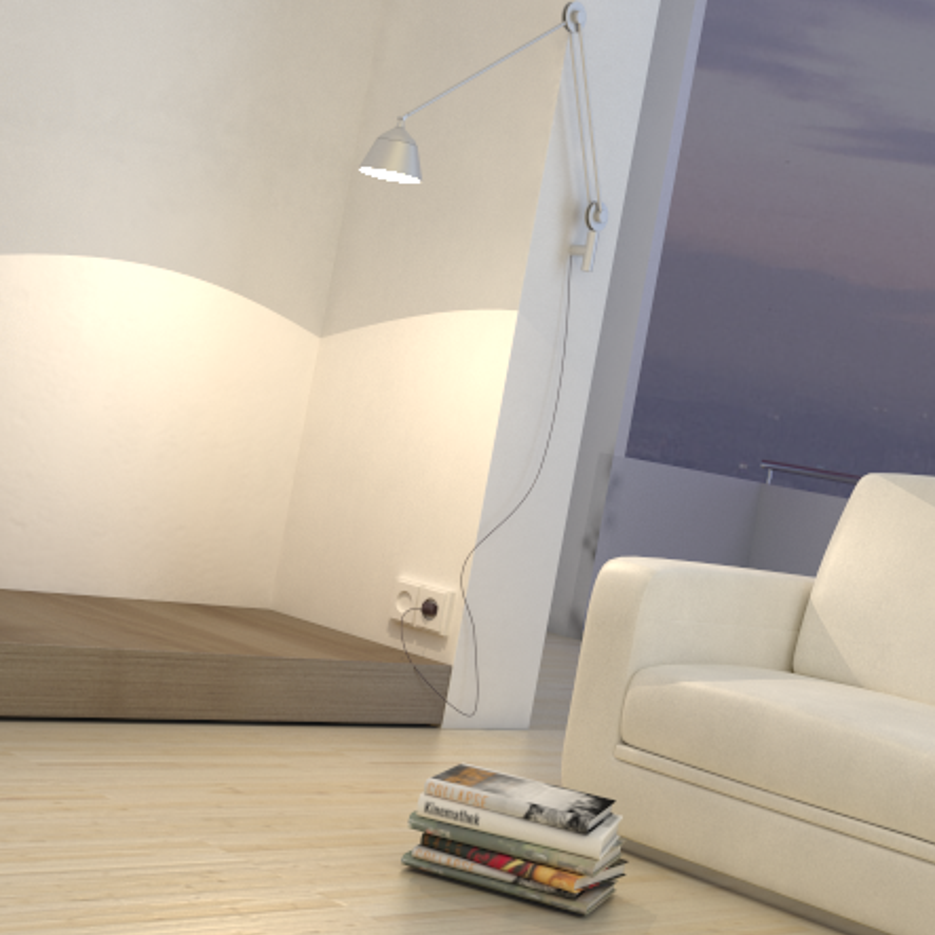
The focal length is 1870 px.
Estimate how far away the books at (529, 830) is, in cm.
326.4
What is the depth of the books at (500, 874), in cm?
326.3
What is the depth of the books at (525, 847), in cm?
326.3
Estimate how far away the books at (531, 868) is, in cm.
325.2
